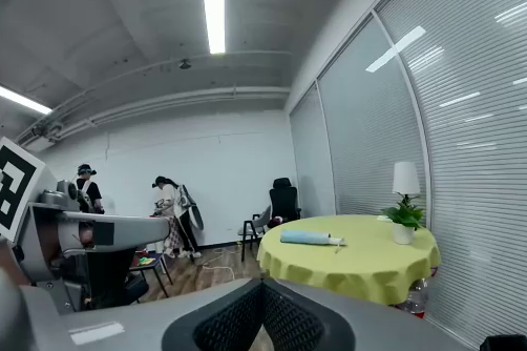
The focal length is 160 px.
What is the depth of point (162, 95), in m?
2.55
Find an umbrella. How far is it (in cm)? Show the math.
Location: (310, 238)
Opposite edges: (280, 236), (343, 241)
Apparent size = √((343 − 280)² + (241 − 236)²) = 63 px
Physical size ≈ 31.8 cm
Distance from the camera = focal length × physical size ÷ apparent size = 160 × 31.8 ÷ 63 = 80.8 cm
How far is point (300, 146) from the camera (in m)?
2.59
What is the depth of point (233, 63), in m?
2.31
